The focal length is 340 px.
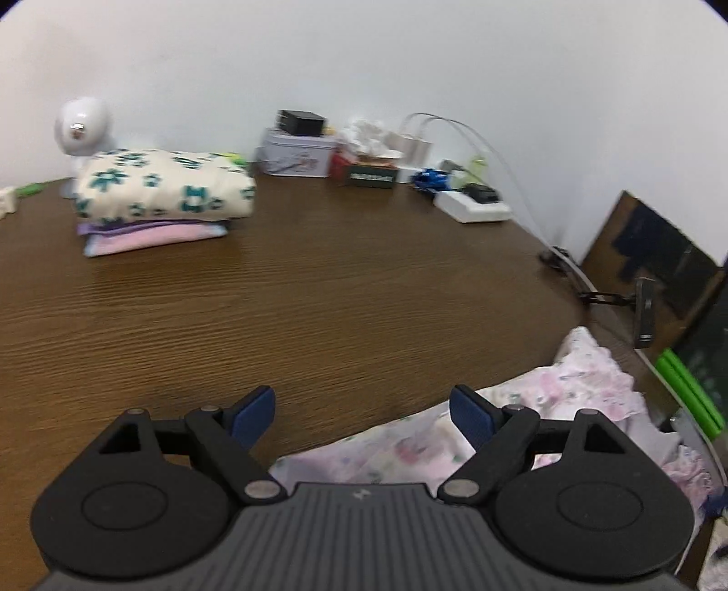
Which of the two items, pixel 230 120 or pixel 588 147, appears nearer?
pixel 230 120

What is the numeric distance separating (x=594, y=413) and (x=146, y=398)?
0.204 metres

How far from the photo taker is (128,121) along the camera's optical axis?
323 millimetres

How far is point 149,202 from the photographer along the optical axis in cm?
22.1

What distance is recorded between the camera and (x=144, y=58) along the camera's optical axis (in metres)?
0.279

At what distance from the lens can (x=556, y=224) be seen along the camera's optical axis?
2.907 ft

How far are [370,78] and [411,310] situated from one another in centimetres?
41.1

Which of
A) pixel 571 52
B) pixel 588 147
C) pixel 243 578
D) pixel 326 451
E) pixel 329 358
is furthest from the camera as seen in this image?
pixel 588 147

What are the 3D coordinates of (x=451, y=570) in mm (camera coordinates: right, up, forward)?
(14, -41, 40)

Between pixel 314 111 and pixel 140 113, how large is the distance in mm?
264

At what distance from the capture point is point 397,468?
0.145m

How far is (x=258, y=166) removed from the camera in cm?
45.7

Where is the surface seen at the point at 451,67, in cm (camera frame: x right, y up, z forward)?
(15.6, 43.2, 48.0)

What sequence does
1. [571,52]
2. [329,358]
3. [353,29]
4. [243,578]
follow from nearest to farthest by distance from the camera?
1. [243,578]
2. [329,358]
3. [353,29]
4. [571,52]

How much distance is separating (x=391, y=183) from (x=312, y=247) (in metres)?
0.252

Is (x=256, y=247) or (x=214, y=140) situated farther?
(x=214, y=140)

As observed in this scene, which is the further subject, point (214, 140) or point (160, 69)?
point (214, 140)

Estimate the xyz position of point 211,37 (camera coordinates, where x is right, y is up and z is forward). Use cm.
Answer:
(-20.4, 36.4, 31.0)

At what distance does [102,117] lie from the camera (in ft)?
0.843

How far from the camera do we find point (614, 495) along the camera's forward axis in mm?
48

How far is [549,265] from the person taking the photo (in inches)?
17.97

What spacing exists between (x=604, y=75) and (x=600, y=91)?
0.053 m

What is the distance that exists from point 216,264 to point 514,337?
0.268m
